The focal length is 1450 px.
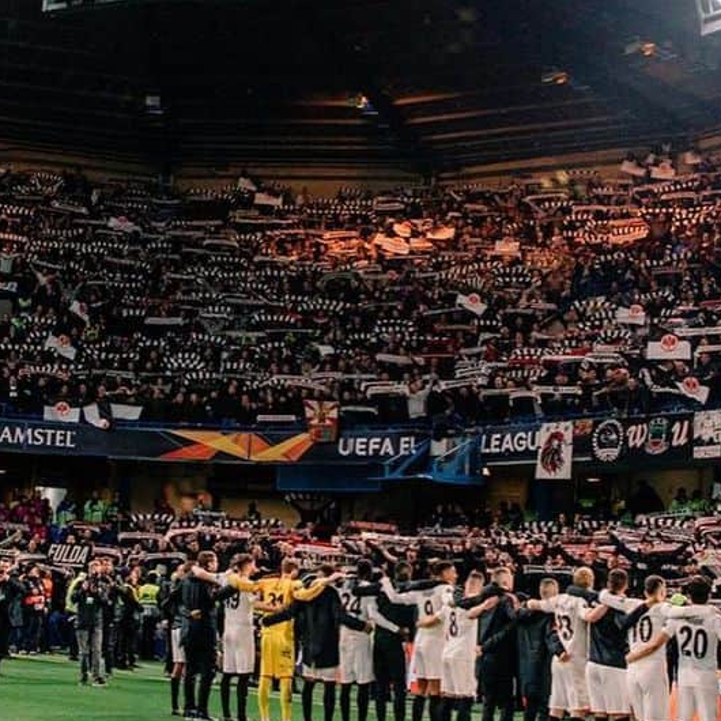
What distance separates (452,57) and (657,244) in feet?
27.7

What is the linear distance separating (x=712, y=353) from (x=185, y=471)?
60.6ft

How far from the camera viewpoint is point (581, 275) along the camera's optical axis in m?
38.7

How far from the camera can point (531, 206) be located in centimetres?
4268

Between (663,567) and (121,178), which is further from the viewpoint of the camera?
(121,178)

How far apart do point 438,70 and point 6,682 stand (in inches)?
1005

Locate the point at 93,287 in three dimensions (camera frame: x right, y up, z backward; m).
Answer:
(-7.87, 2.15, -42.73)

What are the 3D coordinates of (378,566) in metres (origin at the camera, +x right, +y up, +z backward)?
(0.23, -2.58, -18.14)

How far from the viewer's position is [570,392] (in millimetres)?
33002

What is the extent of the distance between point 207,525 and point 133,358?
29.5ft

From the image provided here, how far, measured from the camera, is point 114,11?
4055 centimetres

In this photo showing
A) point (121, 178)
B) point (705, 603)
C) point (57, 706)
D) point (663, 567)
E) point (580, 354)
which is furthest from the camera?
point (121, 178)

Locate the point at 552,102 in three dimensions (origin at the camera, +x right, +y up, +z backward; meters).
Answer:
(5.67, 7.59, -42.41)

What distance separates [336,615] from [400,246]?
27.6m

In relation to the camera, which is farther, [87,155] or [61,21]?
[87,155]

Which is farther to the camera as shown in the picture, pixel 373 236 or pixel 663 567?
pixel 373 236

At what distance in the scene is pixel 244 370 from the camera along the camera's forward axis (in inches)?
1586

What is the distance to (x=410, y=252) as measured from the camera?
140 feet

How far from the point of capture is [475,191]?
1762 inches

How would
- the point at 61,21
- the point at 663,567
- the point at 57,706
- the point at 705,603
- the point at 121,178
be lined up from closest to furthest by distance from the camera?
the point at 705,603, the point at 57,706, the point at 663,567, the point at 61,21, the point at 121,178

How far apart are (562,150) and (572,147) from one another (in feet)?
1.06

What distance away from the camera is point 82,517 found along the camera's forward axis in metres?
38.6

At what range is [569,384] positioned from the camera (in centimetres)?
3344
